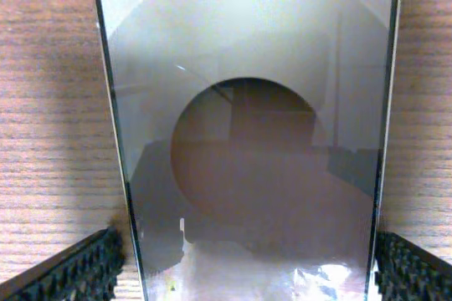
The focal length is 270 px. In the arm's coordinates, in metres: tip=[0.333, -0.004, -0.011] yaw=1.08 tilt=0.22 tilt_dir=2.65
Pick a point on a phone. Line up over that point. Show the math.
Phone: pixel (252, 168)
Where the gripper would land: (251, 246)
Gap right in the image ≈ 0.000 m
Gap up in the image ≈ 0.030 m
Image right, in the arm's axes = (cos(yaw), sin(yaw)) = (cos(1.08), sin(1.08)) = (0.471, 0.882)
Image up, in the arm's axes = (-sin(yaw), cos(yaw)) = (-0.882, 0.471)
Move = gap right * image right + gap up * image up = 0.000 * (0.471, 0.882) + 0.030 * (-0.882, 0.471) = (-0.026, 0.014) m
Goal = tip + move = (0.333, -0.004) + (-0.026, 0.014) = (0.307, 0.010) m
Length of the move = sqrt((-0.026)^2 + 0.014^2) = 0.030 m
Lined up to begin with (within 0.02 m)? 0.030 >= 0.02, so no
